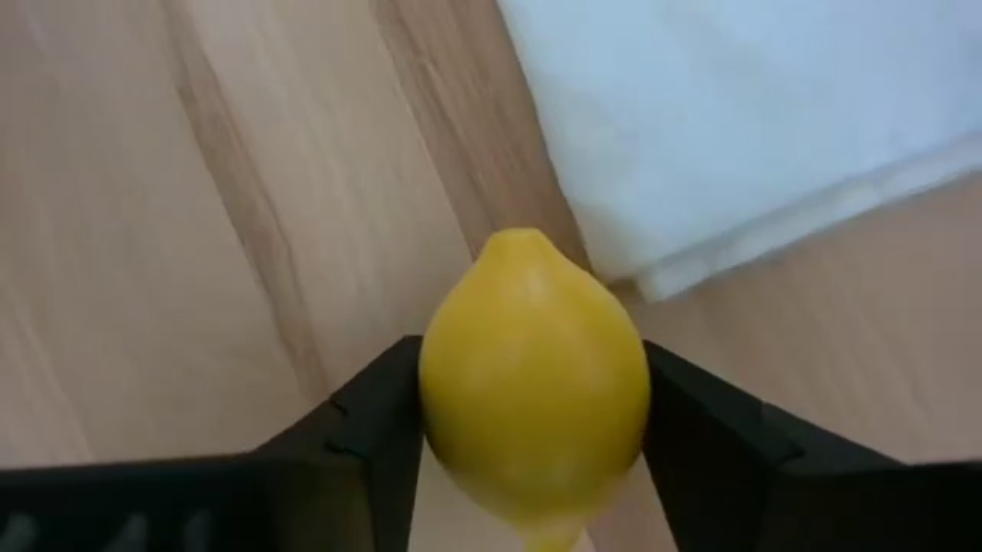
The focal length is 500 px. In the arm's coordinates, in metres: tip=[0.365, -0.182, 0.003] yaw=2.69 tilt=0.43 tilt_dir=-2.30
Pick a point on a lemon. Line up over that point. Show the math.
Lemon: at (533, 368)
Spot straight below the gripper: (541, 367)
Offset right in the image ~ -0.007 m
Offset up in the image ~ 0.003 m
Image right, in the arm's axes = (cos(yaw), sin(yaw)) = (cos(2.69), sin(2.69)) = (-0.900, 0.436)
Image up, in the arm's axes = (-sin(yaw), cos(yaw)) = (-0.436, -0.900)
Move = offset right * image right + offset up * image up = -0.007 * (-0.900, 0.436) + 0.003 * (-0.436, -0.900) = (0.005, -0.006) m
Goal = tip + move = (0.365, -0.182) + (0.005, -0.006) = (0.370, -0.188) m
Length of the move = sqrt(0.005**2 + (-0.006)**2) = 0.008 m
Lined up before moving (within 0.02 m)? 0.008 < 0.02, so yes
